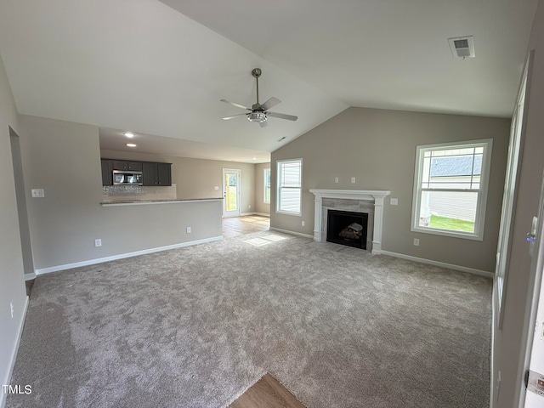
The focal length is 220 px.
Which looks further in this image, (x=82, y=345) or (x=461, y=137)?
(x=461, y=137)

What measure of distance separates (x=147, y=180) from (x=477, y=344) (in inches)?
294

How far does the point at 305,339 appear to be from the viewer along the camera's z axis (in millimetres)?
2025

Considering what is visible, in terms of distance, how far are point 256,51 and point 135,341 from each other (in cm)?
340

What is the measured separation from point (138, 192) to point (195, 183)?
1.88 m

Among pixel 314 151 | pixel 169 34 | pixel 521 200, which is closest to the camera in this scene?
pixel 521 200

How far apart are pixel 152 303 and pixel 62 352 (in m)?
0.83

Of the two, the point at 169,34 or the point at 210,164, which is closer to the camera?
the point at 169,34

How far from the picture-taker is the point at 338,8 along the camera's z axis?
176cm

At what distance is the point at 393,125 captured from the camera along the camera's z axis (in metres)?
4.23

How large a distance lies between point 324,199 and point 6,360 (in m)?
5.07

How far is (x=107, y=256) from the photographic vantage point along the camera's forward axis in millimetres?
3982

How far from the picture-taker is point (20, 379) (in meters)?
1.60

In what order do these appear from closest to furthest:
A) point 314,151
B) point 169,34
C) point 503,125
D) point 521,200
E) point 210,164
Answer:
1. point 521,200
2. point 169,34
3. point 503,125
4. point 314,151
5. point 210,164

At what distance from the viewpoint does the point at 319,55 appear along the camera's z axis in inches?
101

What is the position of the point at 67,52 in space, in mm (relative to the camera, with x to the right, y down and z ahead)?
(-2194, -1629, 2400)

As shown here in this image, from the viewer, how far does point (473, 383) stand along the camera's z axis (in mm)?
1603

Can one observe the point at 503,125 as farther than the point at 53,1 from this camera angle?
Yes

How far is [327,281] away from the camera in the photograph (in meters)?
3.23

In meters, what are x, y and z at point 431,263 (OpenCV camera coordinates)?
(2.80, 1.05, 3.92)

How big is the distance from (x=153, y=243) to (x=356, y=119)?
16.1 feet

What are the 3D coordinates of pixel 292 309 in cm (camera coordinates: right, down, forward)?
(23, 118, 250)

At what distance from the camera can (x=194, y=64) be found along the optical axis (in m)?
2.86
